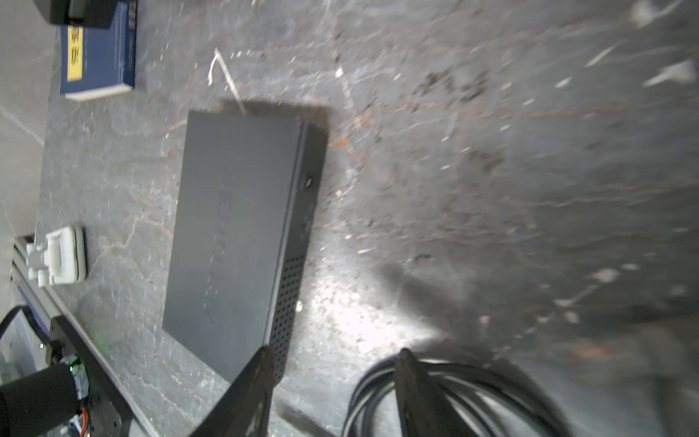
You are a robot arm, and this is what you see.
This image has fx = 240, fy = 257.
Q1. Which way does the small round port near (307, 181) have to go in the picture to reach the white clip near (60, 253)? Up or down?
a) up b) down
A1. b

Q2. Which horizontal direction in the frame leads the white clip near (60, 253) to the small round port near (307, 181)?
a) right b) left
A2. a

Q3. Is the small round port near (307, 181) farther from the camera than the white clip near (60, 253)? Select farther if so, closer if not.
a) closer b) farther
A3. a

